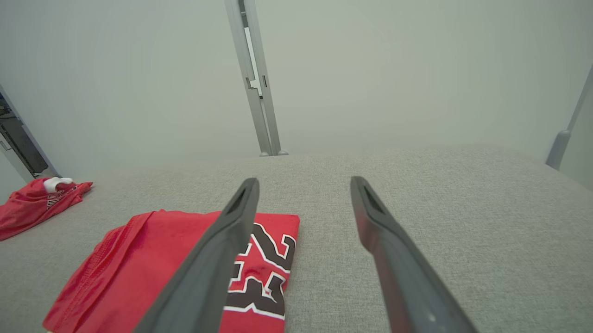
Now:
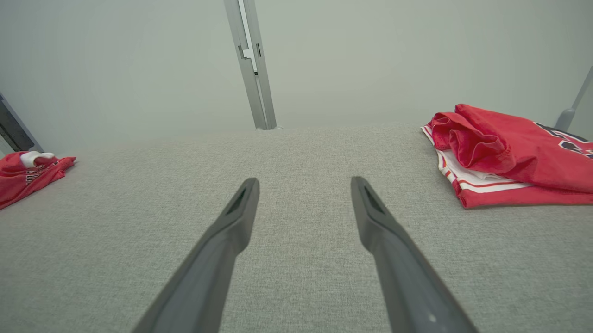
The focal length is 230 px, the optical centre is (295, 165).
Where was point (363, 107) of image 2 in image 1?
[364, 132]
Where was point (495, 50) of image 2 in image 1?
[487, 77]
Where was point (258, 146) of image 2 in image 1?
[264, 173]
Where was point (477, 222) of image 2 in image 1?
[466, 248]
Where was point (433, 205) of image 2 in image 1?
[426, 231]
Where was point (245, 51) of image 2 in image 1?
[252, 82]
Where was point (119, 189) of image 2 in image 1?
[135, 214]
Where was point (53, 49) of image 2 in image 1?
[73, 79]
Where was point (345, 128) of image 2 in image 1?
[345, 155]
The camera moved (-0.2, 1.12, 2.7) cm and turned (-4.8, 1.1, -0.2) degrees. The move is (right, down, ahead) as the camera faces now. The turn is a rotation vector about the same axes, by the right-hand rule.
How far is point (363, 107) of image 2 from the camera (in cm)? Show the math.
Match in image 1: (364, 132)
Lens distortion: small
With the camera's turn undone = (364, 132) rotated by (4.8, -1.1, 0.2) degrees = (360, 113)
Parallax in y = 113 − 107 = 6 px, too small to triangulate
Depth ≈ 74.5 cm
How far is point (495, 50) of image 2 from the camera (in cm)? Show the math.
Match in image 1: (487, 77)
Lens distortion: too large to triangulate
Depth ≈ 61.8 cm
